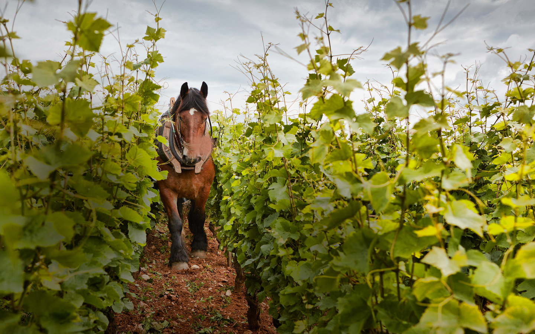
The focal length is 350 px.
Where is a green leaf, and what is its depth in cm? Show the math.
Position in the image: (446, 261)
Endpoints: (424, 257), (466, 264)
Apparent size = √((466 − 424)² + (264 − 257)²) = 43 px
Physical size ≈ 12.4 cm
Depth = focal length × physical size ÷ apparent size = 350 × 12.4 ÷ 43 = 100.9 cm
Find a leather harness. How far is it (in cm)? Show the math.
Position in the image: (175, 147)
Endpoints: (159, 120), (201, 168)
Apparent size = √((201 − 159)² + (168 − 120)²) = 64 px
Physical size ≈ 63.0 cm
Depth = focal length × physical size ÷ apparent size = 350 × 63.0 ÷ 64 = 344.5 cm
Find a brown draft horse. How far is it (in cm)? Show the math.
Position in the image: (189, 179)
Endpoints: (181, 269), (192, 88)
Apparent size = √((192 − 181)² + (269 − 88)²) = 181 px
Physical size ≈ 180.7 cm
Depth = focal length × physical size ÷ apparent size = 350 × 180.7 ÷ 181 = 349.4 cm
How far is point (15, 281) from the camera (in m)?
1.019
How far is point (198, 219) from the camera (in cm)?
396.9
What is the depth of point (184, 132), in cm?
332.2
